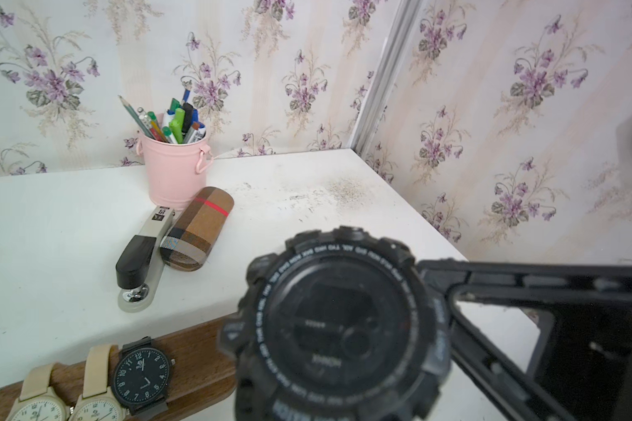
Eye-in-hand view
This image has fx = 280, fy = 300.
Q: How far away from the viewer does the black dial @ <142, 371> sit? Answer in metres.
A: I'd estimate 0.22 metres.
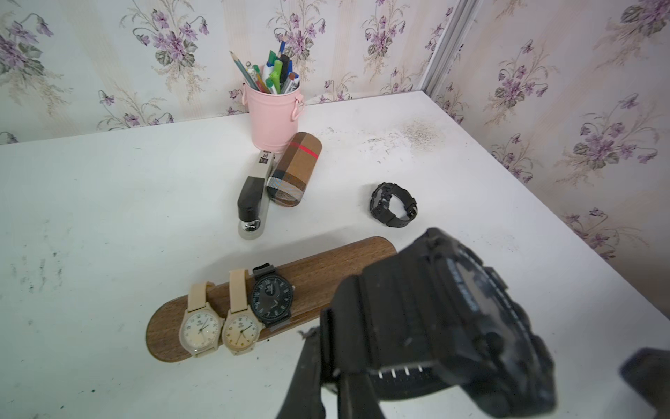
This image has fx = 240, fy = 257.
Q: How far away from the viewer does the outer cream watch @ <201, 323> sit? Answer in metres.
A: I'd estimate 0.20 metres.
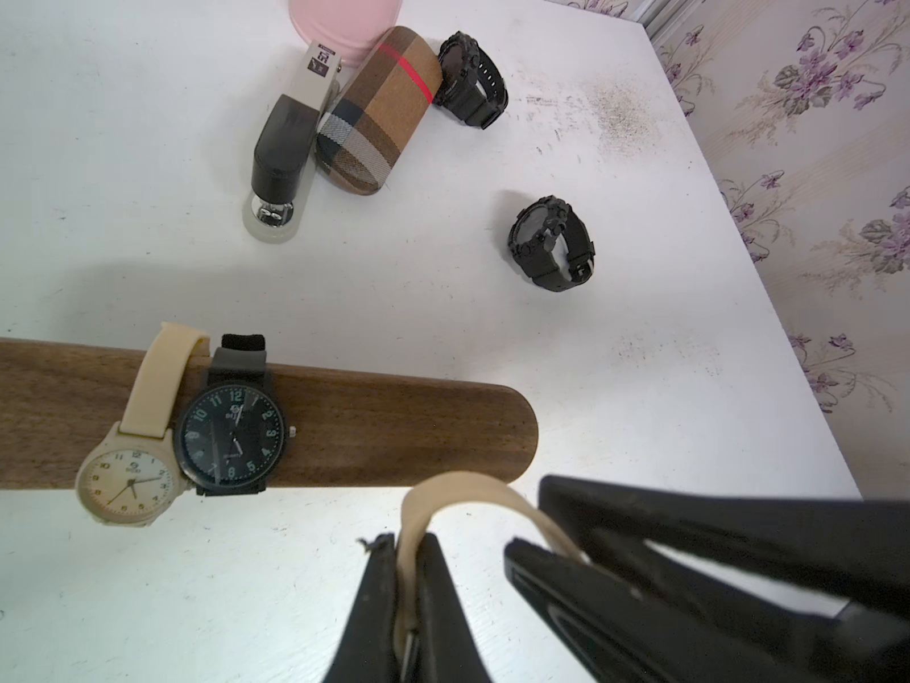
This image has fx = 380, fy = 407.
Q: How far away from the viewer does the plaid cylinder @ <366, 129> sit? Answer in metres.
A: I'd estimate 0.28 metres.
